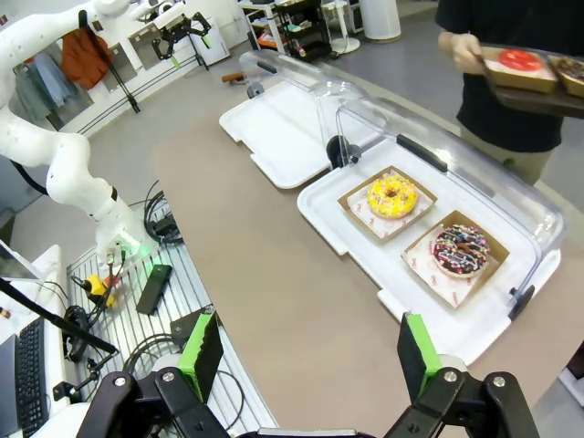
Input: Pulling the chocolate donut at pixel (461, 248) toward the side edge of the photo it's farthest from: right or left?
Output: Left.
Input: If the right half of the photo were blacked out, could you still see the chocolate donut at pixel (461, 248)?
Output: No.
